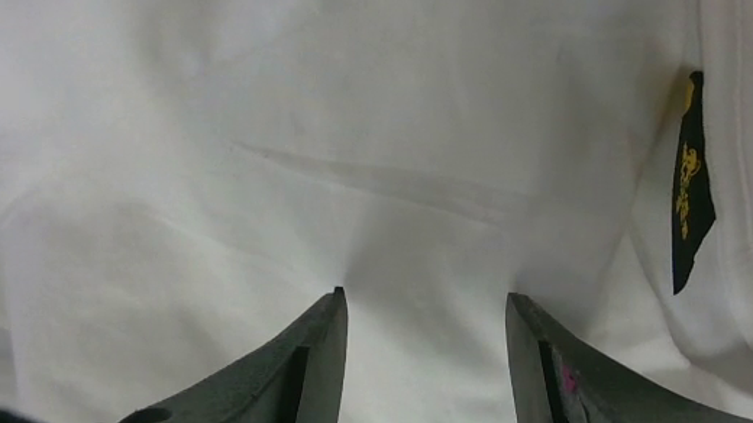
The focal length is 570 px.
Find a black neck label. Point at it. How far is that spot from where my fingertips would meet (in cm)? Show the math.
Where the fingertips would meet: at (425, 306), depth ≈ 14.9 cm
Black neck label: at (687, 190), depth ≈ 12.6 cm
Ahead = object depth − fingertip depth = 12.6 − 14.9 = -2.3 cm
Right of the fingertips ≈ 5.9 cm
Down from the fingertips ≈ -2.9 cm
Total distance = √(ahead² + right² + down²) = √((-2.3)² + 5.9² + (-2.9)²) = 7.0 cm
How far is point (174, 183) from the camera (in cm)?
14.8
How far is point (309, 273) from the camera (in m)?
0.16
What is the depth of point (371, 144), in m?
0.14
